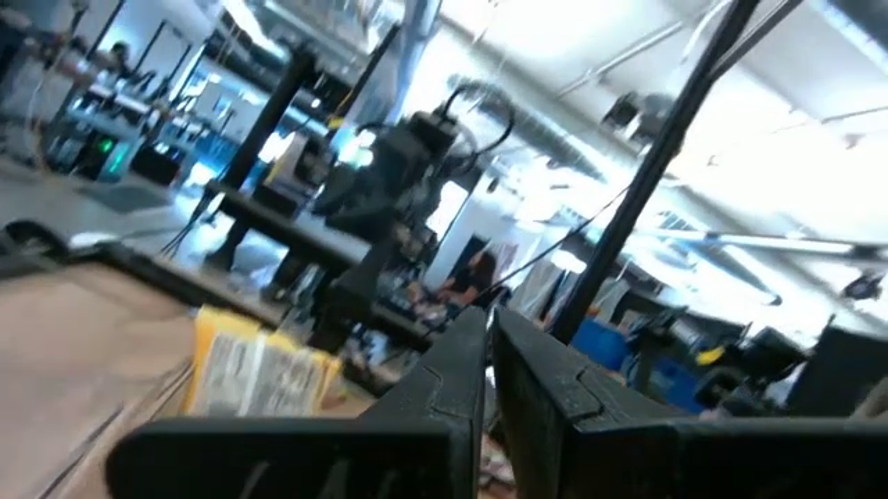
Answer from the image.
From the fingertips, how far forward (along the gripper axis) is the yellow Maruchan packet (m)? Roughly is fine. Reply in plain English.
Approx. 0.22 m.
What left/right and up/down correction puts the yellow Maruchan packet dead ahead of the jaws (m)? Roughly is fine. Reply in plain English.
Slide 0.16 m left and 0.17 m down.
